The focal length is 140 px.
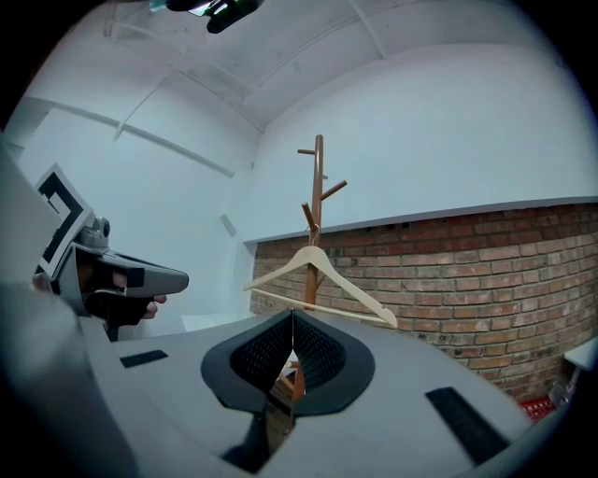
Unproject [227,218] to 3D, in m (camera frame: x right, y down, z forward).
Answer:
(-0.675, -0.186, 1.238)

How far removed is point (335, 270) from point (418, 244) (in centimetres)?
44.6

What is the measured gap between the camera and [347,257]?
0.759m

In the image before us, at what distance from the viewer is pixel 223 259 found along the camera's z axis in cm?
122.1

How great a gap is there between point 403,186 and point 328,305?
2.353 feet

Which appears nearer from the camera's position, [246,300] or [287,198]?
[287,198]

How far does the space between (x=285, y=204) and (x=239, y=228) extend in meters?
0.613

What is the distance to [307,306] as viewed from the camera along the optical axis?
0.344 meters

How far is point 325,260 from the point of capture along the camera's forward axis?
13.93 inches

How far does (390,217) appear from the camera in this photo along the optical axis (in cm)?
53.4

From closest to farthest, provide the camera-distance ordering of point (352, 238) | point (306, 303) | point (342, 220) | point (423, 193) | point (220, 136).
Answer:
point (306, 303), point (423, 193), point (342, 220), point (352, 238), point (220, 136)

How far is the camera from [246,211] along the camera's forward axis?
1391 mm

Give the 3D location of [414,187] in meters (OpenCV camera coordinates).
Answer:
(0.489, -0.219, 0.483)

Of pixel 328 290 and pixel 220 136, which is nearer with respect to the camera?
pixel 328 290

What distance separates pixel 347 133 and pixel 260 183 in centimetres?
90.4

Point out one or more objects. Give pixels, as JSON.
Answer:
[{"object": "hanger", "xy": [314, 264]}]

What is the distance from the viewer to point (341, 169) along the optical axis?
0.747 metres

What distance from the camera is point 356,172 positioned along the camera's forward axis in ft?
2.230
